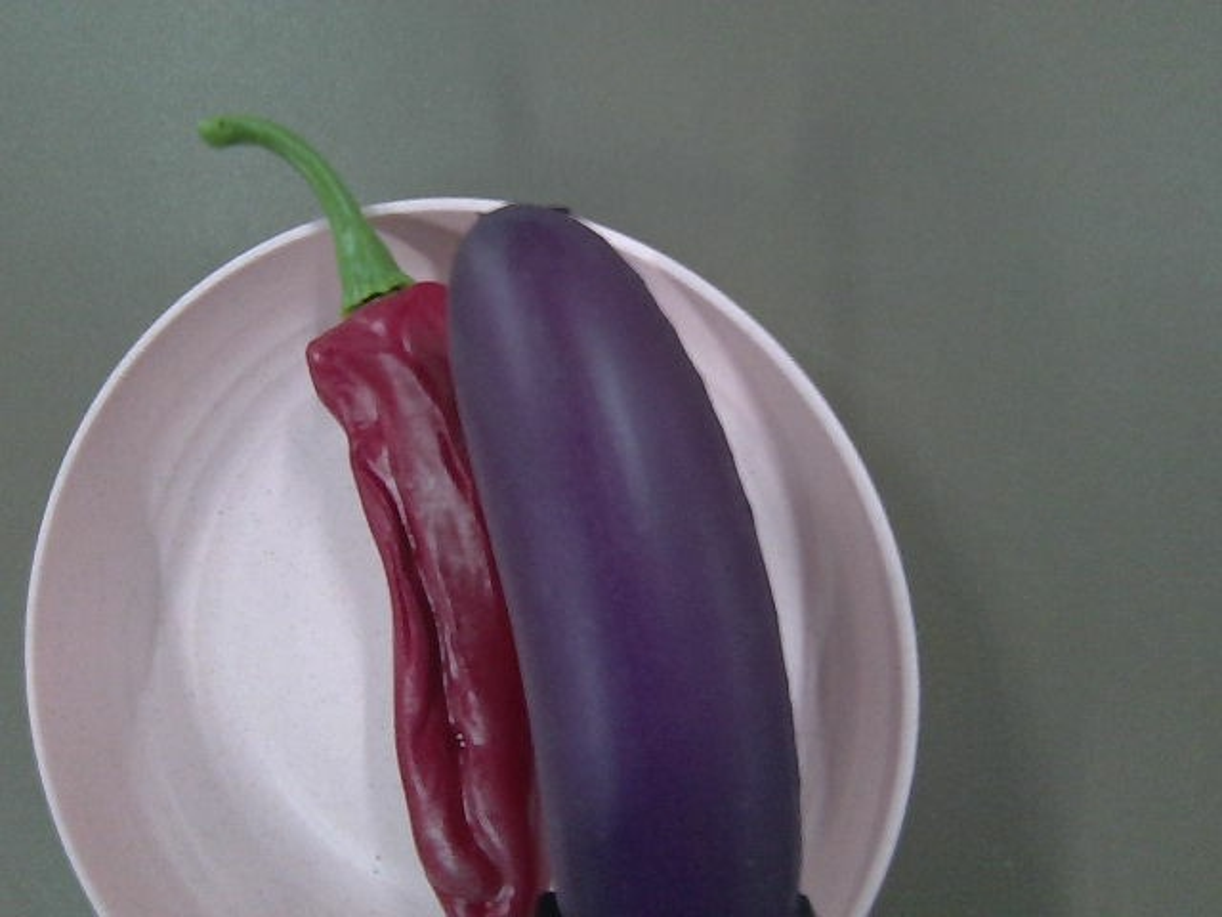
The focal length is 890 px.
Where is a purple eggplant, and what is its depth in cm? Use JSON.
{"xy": [621, 526], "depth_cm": 11.6}
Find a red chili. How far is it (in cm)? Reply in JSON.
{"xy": [379, 367], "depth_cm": 17.3}
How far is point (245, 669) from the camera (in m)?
0.218
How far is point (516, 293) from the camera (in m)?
0.127
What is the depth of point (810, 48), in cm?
20.0
